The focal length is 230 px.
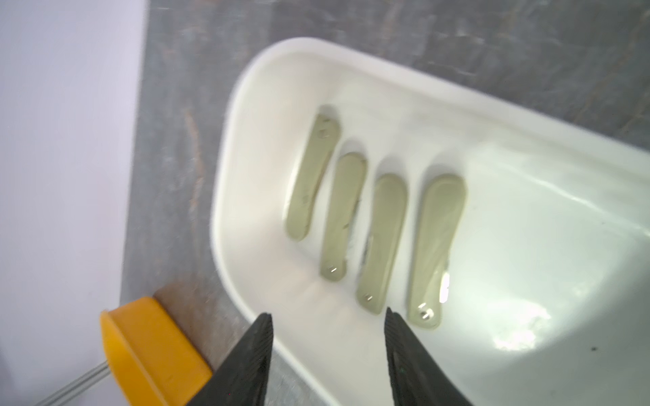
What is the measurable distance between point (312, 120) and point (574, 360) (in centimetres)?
20.4

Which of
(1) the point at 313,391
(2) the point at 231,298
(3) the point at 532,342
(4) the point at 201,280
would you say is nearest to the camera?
(3) the point at 532,342

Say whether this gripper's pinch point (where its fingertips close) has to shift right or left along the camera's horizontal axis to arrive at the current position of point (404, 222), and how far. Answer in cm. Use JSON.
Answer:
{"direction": "right", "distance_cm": 5.2}

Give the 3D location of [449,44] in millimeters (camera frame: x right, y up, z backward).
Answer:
(68, 78, -124)

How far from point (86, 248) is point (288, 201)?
1.583ft

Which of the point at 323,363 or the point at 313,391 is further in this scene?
the point at 313,391

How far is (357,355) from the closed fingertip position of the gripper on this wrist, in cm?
8.5

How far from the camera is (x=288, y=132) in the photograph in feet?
0.55

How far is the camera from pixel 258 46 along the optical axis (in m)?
0.19

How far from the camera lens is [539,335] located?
12.8cm

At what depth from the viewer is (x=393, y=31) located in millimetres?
137

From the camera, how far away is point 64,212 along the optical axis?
356mm

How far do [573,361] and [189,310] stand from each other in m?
0.42

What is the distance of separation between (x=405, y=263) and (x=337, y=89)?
0.12 meters

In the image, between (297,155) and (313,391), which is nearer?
(297,155)

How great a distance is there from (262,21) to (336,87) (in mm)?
88

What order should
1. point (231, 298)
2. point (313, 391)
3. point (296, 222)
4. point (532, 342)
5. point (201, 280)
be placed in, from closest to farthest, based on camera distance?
1. point (532, 342)
2. point (296, 222)
3. point (313, 391)
4. point (231, 298)
5. point (201, 280)

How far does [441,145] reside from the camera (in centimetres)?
13.3

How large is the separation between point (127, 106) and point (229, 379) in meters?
0.38

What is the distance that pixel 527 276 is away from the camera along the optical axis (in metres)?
0.13

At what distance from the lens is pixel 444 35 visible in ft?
0.41

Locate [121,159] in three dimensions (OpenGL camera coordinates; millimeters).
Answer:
(-319, 56, -354)

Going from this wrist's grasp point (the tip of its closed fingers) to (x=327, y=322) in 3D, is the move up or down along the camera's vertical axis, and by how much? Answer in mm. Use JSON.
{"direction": "down", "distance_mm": 36}

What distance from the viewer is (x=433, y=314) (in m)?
0.15

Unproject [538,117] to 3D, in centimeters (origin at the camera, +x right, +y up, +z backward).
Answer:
(6.3, 2.2, -6.7)

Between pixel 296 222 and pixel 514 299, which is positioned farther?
pixel 296 222

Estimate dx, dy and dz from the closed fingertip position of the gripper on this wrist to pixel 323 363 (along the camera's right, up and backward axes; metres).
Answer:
(-0.002, -0.051, -0.055)
